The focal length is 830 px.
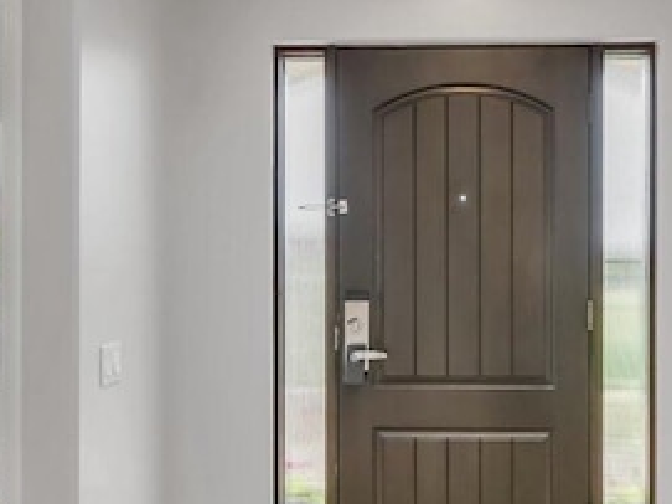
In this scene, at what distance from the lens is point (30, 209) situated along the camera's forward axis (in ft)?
7.42

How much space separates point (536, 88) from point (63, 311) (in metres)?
1.76

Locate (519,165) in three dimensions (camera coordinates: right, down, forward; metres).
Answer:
(0.67, -0.31, 2.95)

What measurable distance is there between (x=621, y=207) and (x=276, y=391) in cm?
144

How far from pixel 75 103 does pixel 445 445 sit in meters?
1.71

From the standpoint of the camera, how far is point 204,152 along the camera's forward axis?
308 centimetres

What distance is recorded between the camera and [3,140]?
7.48 ft

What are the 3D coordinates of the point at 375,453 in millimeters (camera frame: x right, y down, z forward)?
(155, 745, 3040)

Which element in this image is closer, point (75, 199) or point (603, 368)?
point (75, 199)

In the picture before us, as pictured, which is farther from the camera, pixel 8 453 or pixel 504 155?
pixel 504 155

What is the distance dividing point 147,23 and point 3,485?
1.46m

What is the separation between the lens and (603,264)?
294 centimetres

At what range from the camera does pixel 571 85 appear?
116 inches

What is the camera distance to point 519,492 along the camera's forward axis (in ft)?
9.69

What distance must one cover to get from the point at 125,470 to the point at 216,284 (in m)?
0.74

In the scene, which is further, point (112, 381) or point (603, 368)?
point (603, 368)

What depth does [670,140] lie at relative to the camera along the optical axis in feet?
9.29

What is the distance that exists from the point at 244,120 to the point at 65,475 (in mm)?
1391

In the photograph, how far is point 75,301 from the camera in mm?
2252

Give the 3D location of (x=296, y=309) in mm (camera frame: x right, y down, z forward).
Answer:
(-138, 217, 3132)

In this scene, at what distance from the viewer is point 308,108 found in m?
3.14
